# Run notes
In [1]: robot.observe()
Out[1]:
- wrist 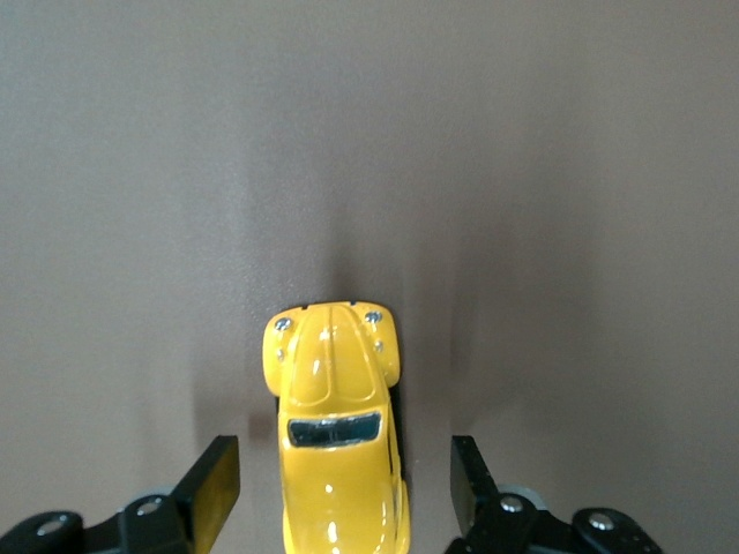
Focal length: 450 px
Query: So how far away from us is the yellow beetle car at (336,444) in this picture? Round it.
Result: 5 inches
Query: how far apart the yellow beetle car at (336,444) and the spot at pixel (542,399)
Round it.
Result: 3 inches
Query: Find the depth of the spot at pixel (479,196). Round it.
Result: 7 inches
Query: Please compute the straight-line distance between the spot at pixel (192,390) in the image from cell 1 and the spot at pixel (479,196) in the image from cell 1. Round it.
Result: 5 inches
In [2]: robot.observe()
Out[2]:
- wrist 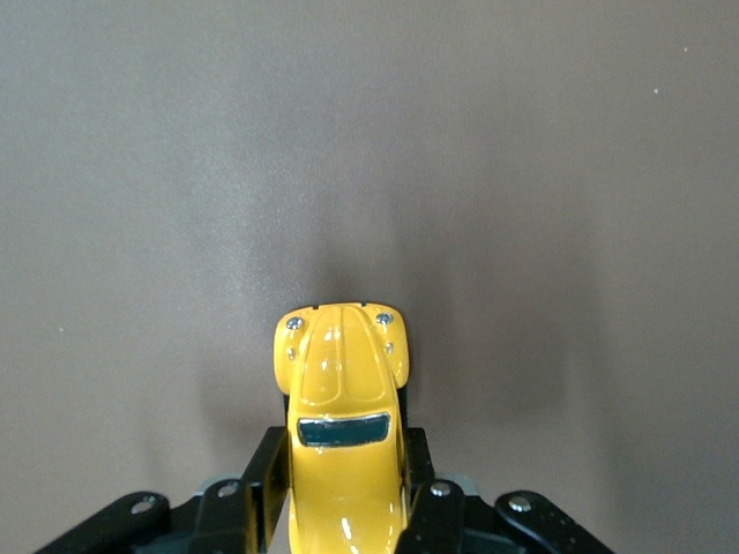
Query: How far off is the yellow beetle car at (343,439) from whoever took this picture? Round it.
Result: 5 inches
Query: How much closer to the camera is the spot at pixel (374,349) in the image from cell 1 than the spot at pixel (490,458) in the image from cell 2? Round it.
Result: 1 inch
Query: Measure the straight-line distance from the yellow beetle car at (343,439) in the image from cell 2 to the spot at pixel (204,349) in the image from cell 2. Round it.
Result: 3 inches
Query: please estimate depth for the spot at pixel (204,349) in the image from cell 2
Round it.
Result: 7 inches
